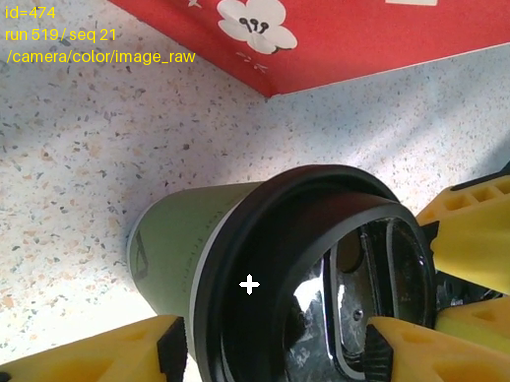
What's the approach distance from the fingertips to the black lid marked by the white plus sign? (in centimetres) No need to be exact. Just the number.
1
